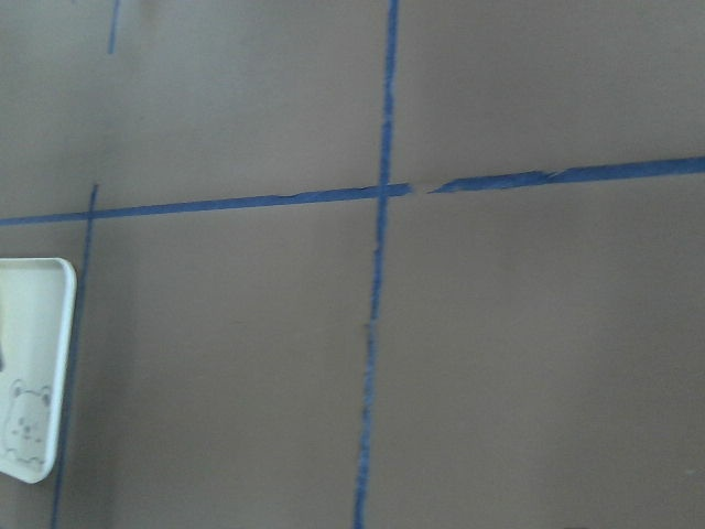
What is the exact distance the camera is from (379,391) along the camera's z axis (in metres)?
0.40

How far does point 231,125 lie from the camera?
513 mm

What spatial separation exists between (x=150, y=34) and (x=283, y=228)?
0.33 metres

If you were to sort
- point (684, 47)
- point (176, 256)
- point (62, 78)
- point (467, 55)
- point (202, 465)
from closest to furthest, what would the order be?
point (684, 47)
point (467, 55)
point (202, 465)
point (176, 256)
point (62, 78)

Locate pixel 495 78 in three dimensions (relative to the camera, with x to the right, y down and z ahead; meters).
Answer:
(0.105, -0.136, 0.377)

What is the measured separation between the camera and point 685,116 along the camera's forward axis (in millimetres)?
312

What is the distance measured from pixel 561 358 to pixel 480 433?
0.250 ft

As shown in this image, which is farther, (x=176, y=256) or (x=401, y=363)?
(x=176, y=256)

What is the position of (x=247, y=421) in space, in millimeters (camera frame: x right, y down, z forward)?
(-96, 143, 459)

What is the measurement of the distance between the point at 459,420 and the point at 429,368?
1.65 inches

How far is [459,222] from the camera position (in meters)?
0.38

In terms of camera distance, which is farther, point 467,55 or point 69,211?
point 69,211

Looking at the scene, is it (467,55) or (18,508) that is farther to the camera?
(18,508)

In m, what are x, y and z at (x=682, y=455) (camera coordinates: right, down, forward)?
(0.191, 0.112, 0.294)

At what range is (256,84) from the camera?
0.50 metres

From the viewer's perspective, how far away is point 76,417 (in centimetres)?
58.7

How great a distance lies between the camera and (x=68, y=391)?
60.0 centimetres

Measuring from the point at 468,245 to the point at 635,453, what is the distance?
0.17 m

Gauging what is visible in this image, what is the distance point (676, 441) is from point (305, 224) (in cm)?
31.1

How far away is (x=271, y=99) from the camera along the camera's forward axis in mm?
488

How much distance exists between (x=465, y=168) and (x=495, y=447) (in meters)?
0.20

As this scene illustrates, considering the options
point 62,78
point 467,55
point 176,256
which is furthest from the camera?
point 62,78

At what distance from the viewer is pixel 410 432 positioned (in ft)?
1.25
